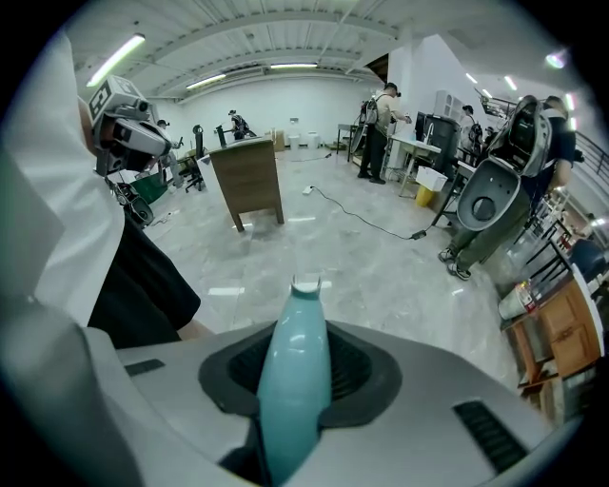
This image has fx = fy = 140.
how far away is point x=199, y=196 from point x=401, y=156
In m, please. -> 3.47
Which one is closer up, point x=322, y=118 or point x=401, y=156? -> point x=401, y=156
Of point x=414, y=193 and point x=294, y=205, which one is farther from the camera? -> point x=414, y=193
